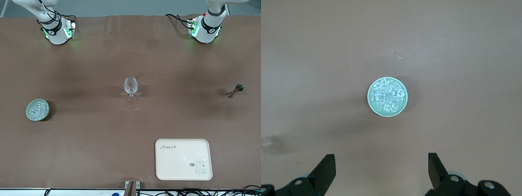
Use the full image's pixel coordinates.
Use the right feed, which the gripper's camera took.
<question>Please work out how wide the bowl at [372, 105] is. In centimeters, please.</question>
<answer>~13.7 centimeters</answer>
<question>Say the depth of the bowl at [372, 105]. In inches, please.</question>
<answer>~21.6 inches</answer>
